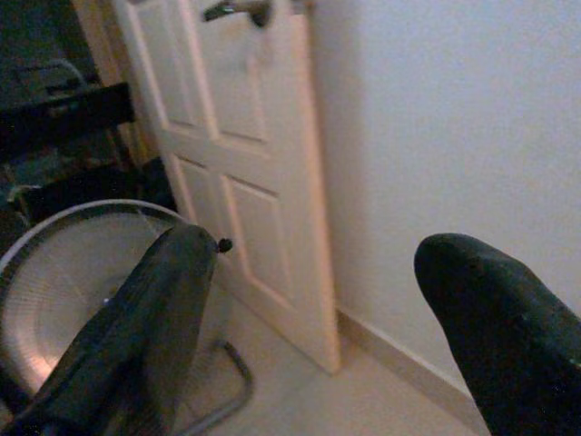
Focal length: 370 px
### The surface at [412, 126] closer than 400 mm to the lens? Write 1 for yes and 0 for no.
0

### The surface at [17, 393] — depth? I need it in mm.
604 mm

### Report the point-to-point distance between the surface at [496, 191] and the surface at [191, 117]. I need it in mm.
688 mm

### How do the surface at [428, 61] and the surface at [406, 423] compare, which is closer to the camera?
the surface at [428, 61]

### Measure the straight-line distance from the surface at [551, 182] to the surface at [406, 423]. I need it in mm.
580 mm

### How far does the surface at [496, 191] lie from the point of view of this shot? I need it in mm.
523 mm

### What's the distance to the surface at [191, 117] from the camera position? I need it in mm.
905 mm

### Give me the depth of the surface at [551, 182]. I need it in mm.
465 mm

